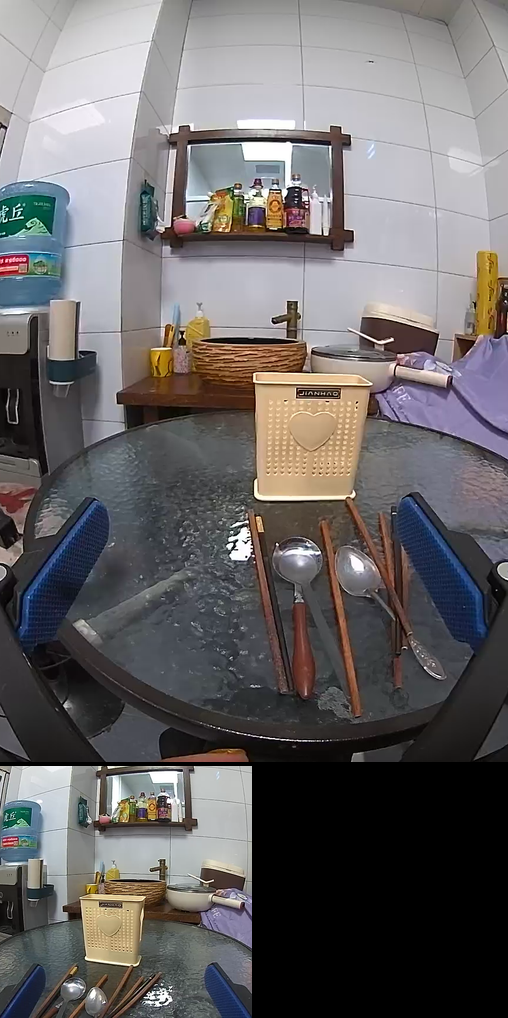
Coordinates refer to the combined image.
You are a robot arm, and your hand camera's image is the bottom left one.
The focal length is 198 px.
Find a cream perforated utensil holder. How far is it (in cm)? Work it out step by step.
Pixel: (113, 930)
Endpoints: (83, 927), (141, 931)
Span in the image = √((141 − 83)² + (931 − 927)²) = 58 px
Physical span ≈ 13.3 cm
Depth = focal length × physical span ÷ span in the image = 198 × 13.3 ÷ 58 = 45.4 cm
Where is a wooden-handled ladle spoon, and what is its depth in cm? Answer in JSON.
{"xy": [59, 1004], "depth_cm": 28.8}
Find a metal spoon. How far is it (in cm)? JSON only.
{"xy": [95, 1013], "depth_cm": 27.2}
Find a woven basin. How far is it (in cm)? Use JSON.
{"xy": [135, 889], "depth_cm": 105.8}
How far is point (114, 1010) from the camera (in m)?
0.28
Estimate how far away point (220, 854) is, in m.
1.27
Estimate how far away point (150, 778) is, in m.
1.31
